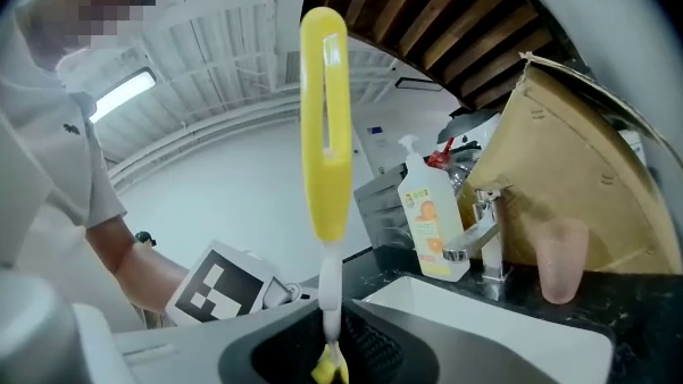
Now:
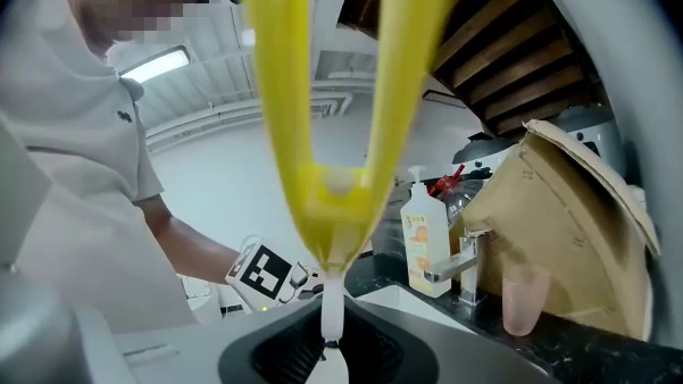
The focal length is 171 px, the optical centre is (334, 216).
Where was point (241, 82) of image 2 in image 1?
[211, 97]
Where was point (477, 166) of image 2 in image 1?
[464, 141]
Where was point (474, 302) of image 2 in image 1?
[502, 277]
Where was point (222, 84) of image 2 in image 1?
[192, 101]
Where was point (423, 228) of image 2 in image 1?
[429, 203]
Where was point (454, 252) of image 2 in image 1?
[467, 226]
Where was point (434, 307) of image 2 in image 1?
[456, 292]
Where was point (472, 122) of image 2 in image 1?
[449, 103]
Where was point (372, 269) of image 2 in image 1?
[375, 265]
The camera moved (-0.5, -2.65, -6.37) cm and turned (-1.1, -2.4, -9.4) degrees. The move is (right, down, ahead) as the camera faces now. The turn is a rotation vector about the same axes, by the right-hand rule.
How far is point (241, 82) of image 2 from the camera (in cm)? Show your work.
Same point in image 1: (211, 97)
Lens distortion: too large to triangulate
Estimated depth ≈ 167.3 cm
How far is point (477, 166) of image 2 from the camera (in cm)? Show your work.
Same point in image 1: (464, 141)
Lens distortion: too large to triangulate
Estimated depth ≈ 97.4 cm
